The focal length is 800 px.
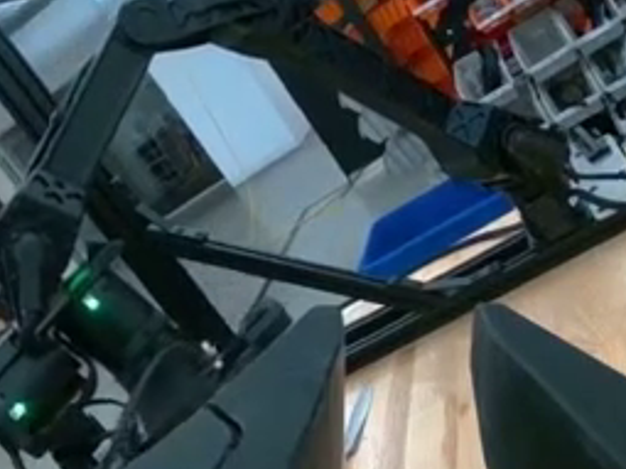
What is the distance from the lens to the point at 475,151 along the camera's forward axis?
68.5 centimetres

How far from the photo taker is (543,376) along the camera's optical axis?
0.264ft

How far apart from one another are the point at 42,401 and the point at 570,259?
47.8 cm

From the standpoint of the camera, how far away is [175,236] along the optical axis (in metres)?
0.82

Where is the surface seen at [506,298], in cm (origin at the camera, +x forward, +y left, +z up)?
(75.8, -18.5, -6.0)

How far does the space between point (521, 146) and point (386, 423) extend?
0.27 meters

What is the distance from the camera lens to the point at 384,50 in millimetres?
2877

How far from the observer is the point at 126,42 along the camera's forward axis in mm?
590

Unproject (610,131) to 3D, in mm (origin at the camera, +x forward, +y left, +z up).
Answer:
(2430, -919, 320)

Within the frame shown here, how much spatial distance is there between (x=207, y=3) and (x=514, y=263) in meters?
0.38

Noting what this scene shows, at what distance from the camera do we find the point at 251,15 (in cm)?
60.7

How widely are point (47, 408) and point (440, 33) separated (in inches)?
90.21

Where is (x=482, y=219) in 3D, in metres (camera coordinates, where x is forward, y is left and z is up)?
(2.444, -0.522, 0.047)

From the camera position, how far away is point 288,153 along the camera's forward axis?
192.71 inches

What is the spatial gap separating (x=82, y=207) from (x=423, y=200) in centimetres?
237.6

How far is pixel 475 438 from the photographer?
601 millimetres

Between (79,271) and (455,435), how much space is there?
1.013 feet

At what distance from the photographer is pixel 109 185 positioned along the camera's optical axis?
797 millimetres
